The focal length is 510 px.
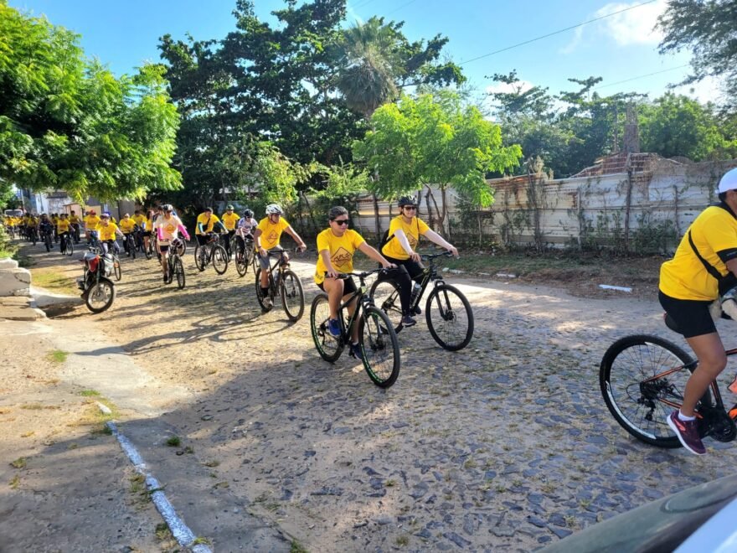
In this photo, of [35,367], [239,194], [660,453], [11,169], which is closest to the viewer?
[660,453]

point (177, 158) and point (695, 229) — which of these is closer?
point (695, 229)

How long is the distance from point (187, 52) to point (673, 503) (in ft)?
120

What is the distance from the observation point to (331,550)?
281 cm

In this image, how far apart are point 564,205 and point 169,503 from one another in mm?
12888

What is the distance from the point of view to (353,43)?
27672 millimetres

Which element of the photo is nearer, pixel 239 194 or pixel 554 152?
pixel 239 194

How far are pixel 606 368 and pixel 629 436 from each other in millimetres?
525

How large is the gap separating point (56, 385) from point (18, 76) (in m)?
8.40

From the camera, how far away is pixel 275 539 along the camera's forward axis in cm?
285

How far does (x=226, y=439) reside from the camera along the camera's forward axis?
431cm

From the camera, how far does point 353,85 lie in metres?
25.9

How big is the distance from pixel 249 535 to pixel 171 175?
1555 centimetres

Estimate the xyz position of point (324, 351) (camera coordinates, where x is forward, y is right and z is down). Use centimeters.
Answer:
(618, -53, 90)

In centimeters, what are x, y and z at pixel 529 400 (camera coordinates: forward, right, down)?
(460, 144, 110)

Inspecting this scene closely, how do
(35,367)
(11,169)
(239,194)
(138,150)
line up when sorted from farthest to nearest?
1. (239,194)
2. (138,150)
3. (11,169)
4. (35,367)

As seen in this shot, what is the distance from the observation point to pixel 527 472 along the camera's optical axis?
343cm

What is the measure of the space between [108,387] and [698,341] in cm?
551

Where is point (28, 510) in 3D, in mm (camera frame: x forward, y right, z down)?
(3023, -2000, 1375)

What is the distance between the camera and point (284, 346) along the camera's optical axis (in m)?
7.05

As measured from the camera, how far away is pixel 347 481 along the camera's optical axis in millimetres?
3484

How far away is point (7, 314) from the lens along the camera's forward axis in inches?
349

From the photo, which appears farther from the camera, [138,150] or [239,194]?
[239,194]
